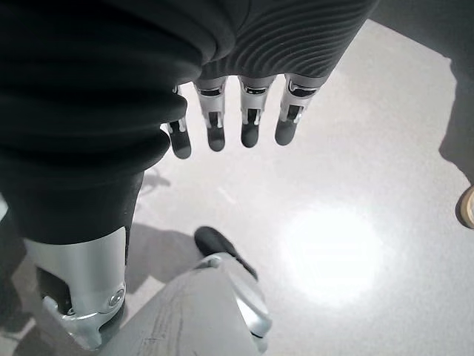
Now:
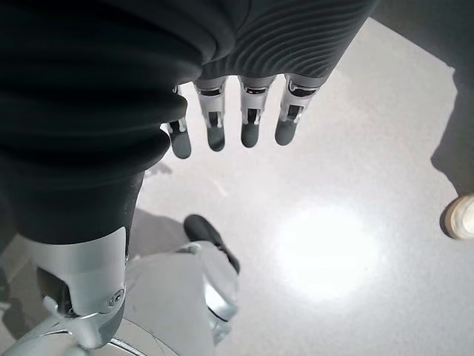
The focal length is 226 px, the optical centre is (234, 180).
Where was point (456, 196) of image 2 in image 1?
[469, 185]
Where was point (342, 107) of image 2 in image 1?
[344, 105]
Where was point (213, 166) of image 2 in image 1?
[219, 175]
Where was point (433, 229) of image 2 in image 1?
[450, 221]
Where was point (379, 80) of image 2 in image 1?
[378, 76]
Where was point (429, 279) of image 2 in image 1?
[452, 272]
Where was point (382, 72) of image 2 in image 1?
[380, 68]
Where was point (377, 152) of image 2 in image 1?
[384, 147]
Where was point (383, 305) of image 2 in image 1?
[408, 305]
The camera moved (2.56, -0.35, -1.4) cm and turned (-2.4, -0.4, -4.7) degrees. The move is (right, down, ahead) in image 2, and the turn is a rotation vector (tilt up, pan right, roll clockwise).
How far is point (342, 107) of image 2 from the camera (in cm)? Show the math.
In image 1: (344, 105)
Lens distortion: small
Without the rotation = (344, 105) rotated by (2.4, 0.4, 4.7) degrees = (354, 104)
Shift in x = 354 - 342 = 12 px
Pixels from centre = 354 - 234 = 120 px
Depth = (focal length × move right - pixels from centre × move ahead) / shift = (226 × 2.56 - 120 × (-1.4)) / 12 = (578.56 - (-168)) / 12 = 746.56 / 12 = 62.2 cm
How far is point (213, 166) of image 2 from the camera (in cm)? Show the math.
In image 1: (219, 175)
Lens distortion: small
Without the rotation = (219, 175) rotated by (2.4, 0.4, 4.7) degrees = (221, 164)
Shift in x = 221 - 213 = 8 px, too small to triangulate
Depth by eye ≈ 64.0 cm
